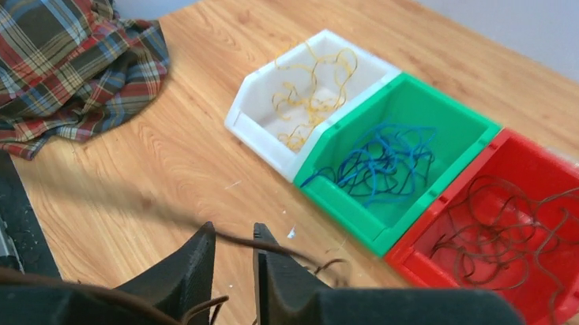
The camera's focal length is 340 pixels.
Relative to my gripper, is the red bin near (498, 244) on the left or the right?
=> For the red bin near (498, 244), it's right.
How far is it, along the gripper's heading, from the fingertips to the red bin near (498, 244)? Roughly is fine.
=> Around 0.10 metres to go.
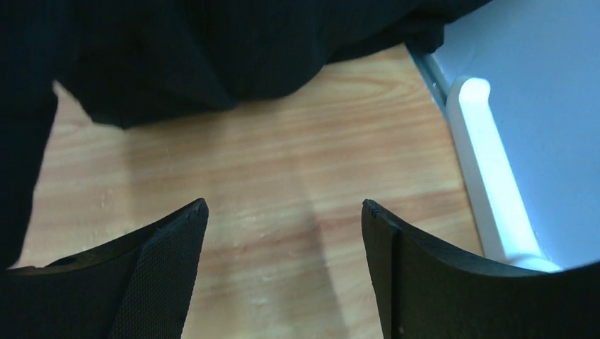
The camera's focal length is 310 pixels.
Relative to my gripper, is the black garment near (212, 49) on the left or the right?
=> For the black garment near (212, 49), it's left.
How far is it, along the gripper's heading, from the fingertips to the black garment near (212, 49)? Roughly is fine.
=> Around 0.04 metres to go.
